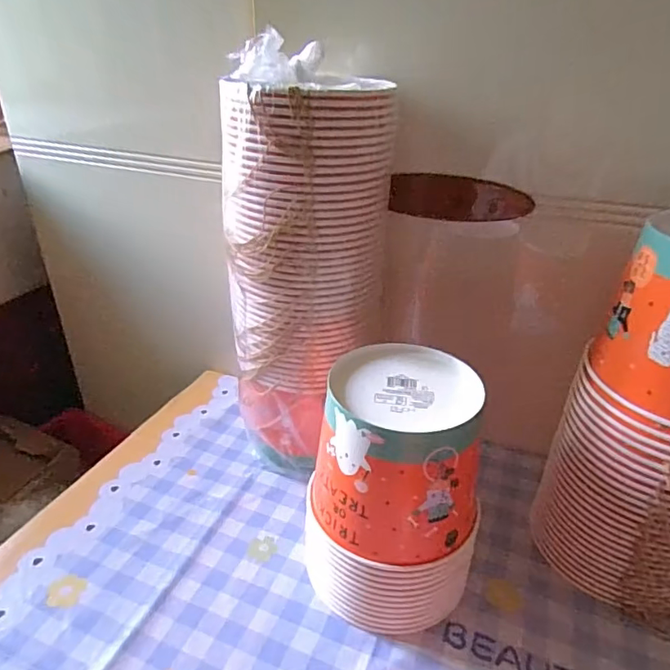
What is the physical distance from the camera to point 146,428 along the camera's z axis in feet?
2.403

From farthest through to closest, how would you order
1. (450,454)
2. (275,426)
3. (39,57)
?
(39,57) > (275,426) > (450,454)

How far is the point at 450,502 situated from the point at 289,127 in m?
0.346

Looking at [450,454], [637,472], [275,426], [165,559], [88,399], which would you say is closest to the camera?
[450,454]

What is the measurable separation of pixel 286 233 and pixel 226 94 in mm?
136

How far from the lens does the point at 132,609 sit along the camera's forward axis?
49.4cm

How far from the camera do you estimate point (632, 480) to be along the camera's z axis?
458 mm

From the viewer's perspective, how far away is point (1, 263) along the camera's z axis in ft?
3.695

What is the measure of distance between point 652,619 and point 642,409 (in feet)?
0.724

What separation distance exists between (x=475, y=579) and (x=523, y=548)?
0.241 ft

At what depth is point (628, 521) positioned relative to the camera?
470mm

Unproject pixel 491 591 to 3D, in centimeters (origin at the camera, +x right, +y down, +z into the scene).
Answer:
(15.6, 25.5, 52.1)

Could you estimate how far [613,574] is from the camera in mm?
496

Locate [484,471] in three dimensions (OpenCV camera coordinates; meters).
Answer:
(0.190, 0.174, 0.665)

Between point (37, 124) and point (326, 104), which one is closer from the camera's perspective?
point (326, 104)

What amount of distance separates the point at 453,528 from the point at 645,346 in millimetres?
215

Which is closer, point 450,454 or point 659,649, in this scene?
point 450,454

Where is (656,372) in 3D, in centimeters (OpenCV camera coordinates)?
(25.4, 3.0, 41.3)

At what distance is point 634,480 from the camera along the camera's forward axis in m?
0.456

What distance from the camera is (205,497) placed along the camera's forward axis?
24.60 inches

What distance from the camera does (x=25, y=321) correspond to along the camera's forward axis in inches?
40.44

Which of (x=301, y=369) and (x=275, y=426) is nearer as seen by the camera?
(x=301, y=369)

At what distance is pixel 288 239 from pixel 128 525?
36.7 centimetres
